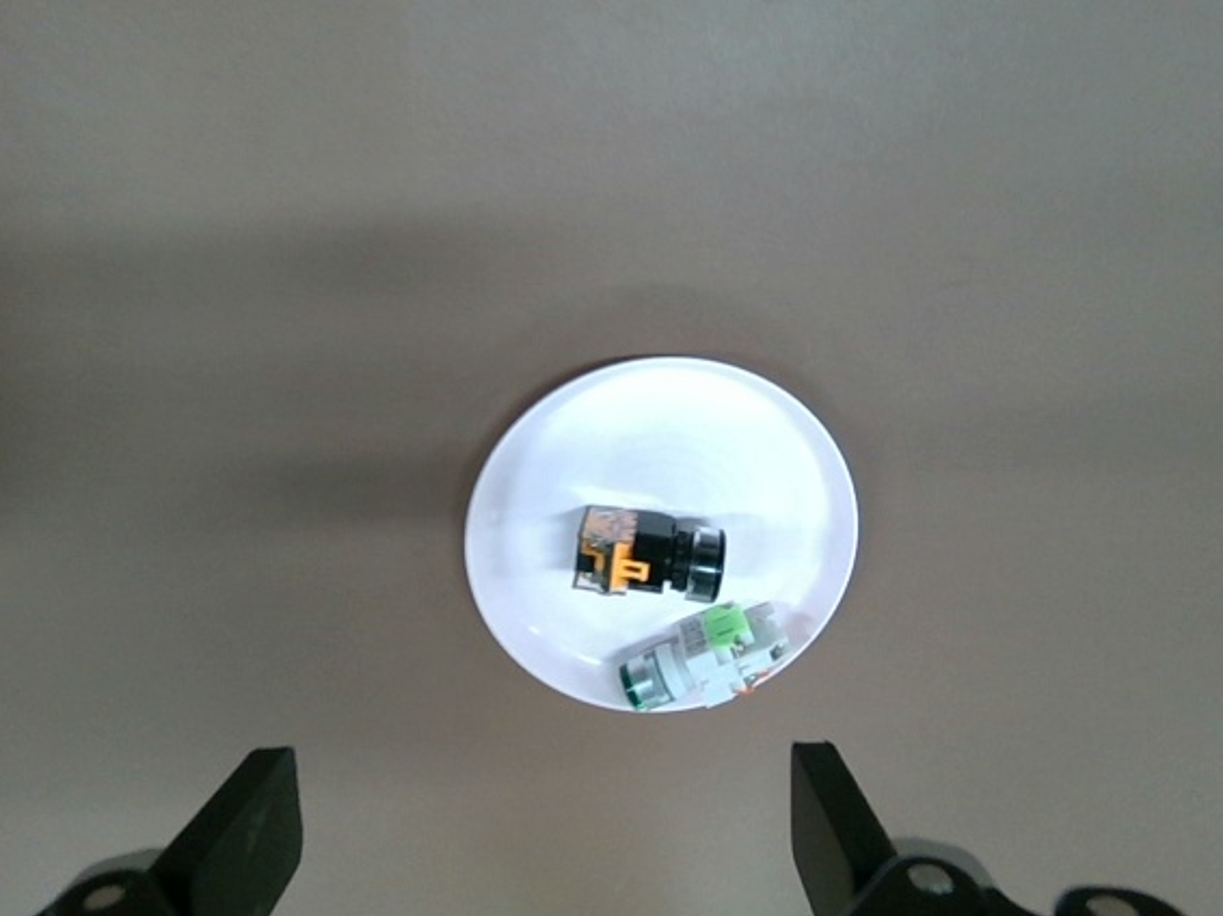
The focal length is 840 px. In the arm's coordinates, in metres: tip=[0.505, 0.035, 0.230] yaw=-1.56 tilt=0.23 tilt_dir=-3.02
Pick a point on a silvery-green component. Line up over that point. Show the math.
Silvery-green component: at (727, 647)
Where the gripper would land: (556, 415)
Gap right in the image ~ 0.079 m
Gap up in the image ~ -0.109 m
Image right, in the arm's axes = (cos(yaw), sin(yaw)) = (cos(-1.56), sin(-1.56)) = (0.011, -1.000)
Image up, in the arm's axes = (-sin(yaw), cos(yaw)) = (1.000, 0.011)
Move = gap right * image right + gap up * image up = 0.079 * (0.011, -1.000) + (-0.109) * (1.000, 0.011) = (-0.108, -0.080) m
New position = tip + move = (0.505, 0.035) + (-0.108, -0.080) = (0.397, -0.045) m
Length of the move = sqrt((-0.108)**2 + (-0.080)**2) = 0.134 m
Lined up already (within 0.02 m)? 0.134 >= 0.02, so no
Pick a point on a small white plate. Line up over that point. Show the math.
Small white plate: at (696, 439)
Where the gripper would land: (556, 415)
Gap right in the image ~ 0.065 m
Gap up in the image ~ -0.014 m
Image right, in the arm's axes = (cos(yaw), sin(yaw)) = (cos(-1.56), sin(-1.56)) = (0.011, -1.000)
Image up, in the arm's axes = (-sin(yaw), cos(yaw)) = (1.000, 0.011)
Move = gap right * image right + gap up * image up = 0.065 * (0.011, -1.000) + (-0.014) * (1.000, 0.011) = (-0.013, -0.065) m
New position = tip + move = (0.505, 0.035) + (-0.013, -0.065) = (0.492, -0.030) m
Length of the move = sqrt((-0.013)**2 + (-0.065)**2) = 0.066 m
Lined up already (within 0.02 m)? 0.066 >= 0.02, so no
